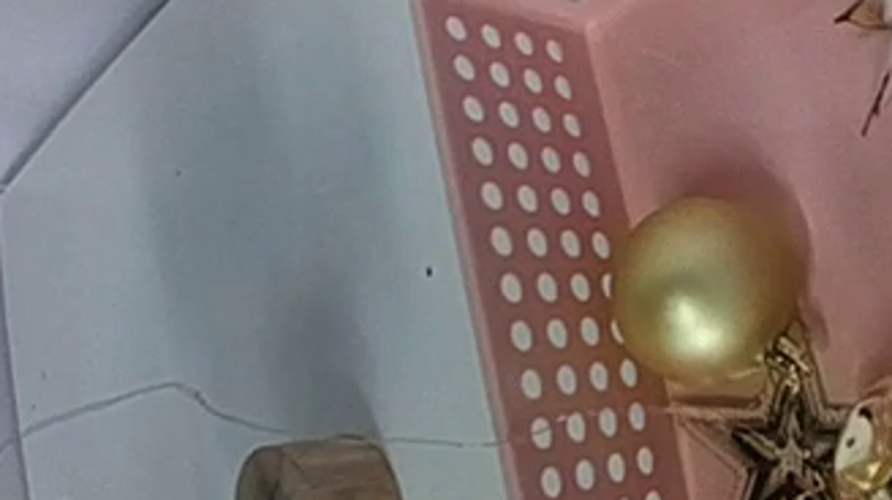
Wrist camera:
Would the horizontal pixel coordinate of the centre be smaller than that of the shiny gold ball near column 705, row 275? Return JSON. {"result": "yes"}
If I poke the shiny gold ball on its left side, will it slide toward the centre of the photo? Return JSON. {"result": "no"}
